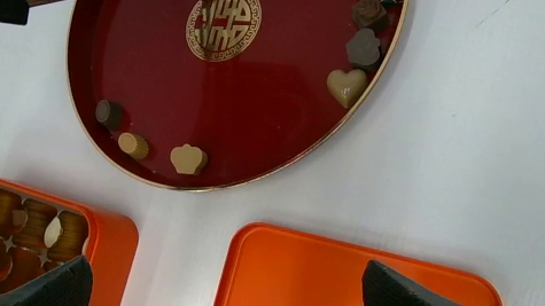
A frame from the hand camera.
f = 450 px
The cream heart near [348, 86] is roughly 1.0 inches across.
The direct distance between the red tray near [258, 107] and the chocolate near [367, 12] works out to 4.1 inches.
